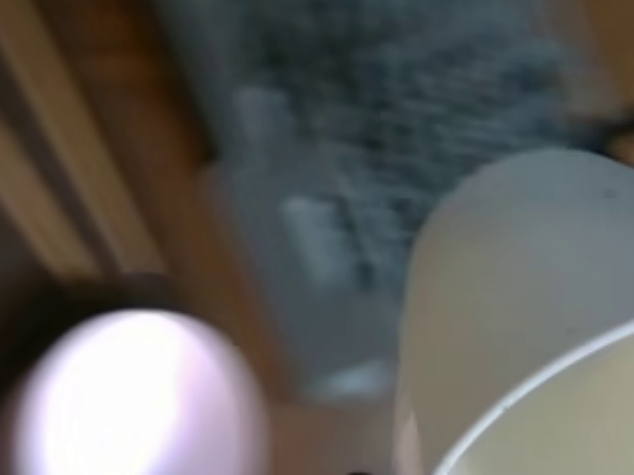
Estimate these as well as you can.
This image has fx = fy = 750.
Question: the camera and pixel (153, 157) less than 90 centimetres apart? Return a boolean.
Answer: true

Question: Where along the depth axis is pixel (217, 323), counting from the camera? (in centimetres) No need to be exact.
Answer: That's 45 centimetres.

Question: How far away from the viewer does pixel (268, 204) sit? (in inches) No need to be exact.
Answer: Close to 18 inches.

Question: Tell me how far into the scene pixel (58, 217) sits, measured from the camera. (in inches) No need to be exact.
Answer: That's 15 inches.

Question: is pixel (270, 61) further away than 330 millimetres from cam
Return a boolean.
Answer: true

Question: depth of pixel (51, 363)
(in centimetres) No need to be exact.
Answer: 37 centimetres from the camera.

